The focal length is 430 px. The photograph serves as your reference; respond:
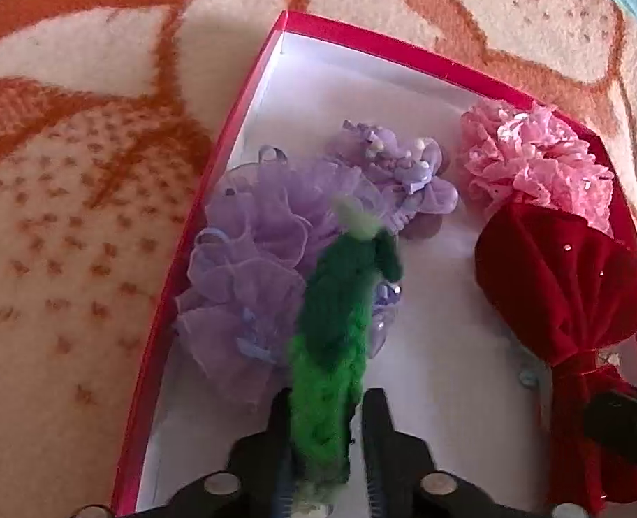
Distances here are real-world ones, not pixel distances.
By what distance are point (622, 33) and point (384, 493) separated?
1.531 ft

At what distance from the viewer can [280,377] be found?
0.108 meters

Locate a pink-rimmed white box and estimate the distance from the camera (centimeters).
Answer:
(364, 92), 21.6 centimeters

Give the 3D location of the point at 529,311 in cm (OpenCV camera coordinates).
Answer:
(7.6, 1.8, 14.2)

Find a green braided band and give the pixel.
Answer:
(332,337)

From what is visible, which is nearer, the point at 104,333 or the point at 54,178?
the point at 104,333

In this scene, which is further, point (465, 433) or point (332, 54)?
point (332, 54)

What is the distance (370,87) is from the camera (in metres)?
0.219

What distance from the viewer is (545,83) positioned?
11.13 inches

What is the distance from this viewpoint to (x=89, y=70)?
0.187 metres

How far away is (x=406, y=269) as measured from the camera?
0.170m

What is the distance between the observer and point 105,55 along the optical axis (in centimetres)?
19.5

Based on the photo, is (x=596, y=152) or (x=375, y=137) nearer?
(x=375, y=137)

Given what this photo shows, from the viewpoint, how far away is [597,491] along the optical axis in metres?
0.113

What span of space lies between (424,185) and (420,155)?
0.054 ft

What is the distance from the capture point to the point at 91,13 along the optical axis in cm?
20.8

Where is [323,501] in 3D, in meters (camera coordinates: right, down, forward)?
(0.001, 0.064, 0.101)

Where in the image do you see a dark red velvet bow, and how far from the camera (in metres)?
(559, 281), 0.143 metres

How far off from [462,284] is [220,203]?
0.346ft

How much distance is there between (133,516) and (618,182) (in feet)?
0.910
